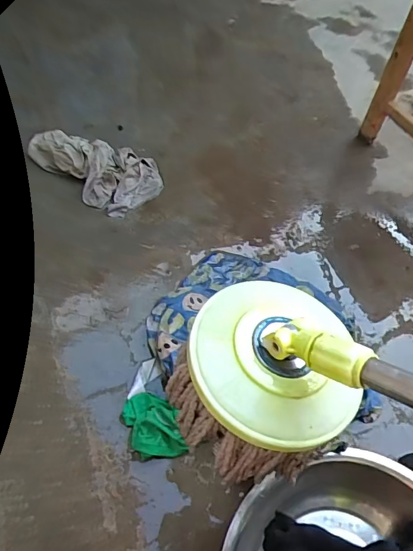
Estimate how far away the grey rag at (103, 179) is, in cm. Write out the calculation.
Opposite edges: (29, 140), (154, 198)
True size: about 29.3 cm
Size in pixels = sqrt((154 - 29)^2 + (198 - 140)^2) = 138 px
Focal length: about 440 px
Depth = focal length * true size / size in pixels = 440 * 29.3 / 138 = 93.4 cm
